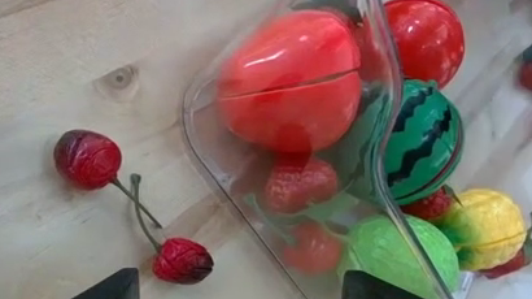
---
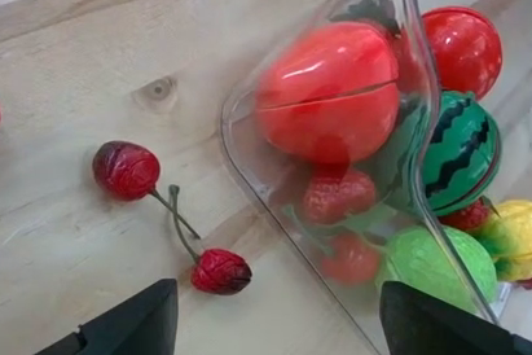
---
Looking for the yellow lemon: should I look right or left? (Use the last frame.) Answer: right
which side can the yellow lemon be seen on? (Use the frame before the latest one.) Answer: right
